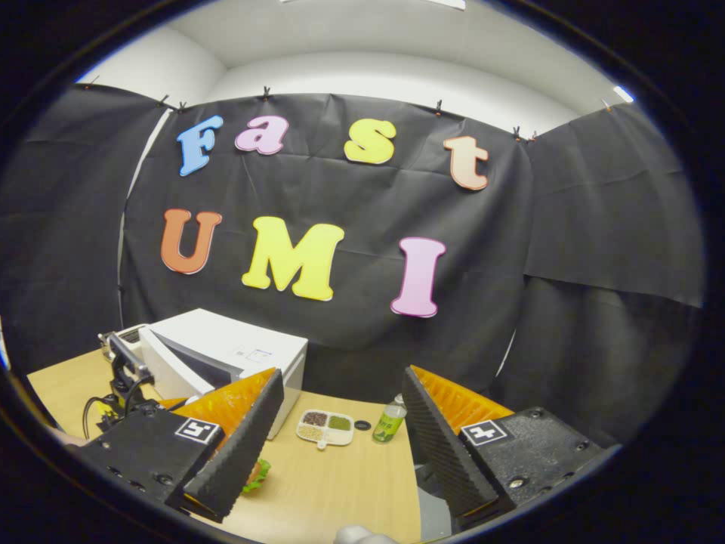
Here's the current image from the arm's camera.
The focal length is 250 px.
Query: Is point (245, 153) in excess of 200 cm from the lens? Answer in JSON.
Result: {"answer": false}
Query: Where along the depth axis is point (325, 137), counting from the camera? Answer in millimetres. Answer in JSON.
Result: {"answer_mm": 858}
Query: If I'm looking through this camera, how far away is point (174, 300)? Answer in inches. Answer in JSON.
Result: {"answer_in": 33.5}
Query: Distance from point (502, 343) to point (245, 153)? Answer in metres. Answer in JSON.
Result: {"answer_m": 1.417}
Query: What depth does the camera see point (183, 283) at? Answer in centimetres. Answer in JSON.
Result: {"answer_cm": 85.1}
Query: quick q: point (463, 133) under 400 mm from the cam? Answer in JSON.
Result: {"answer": false}
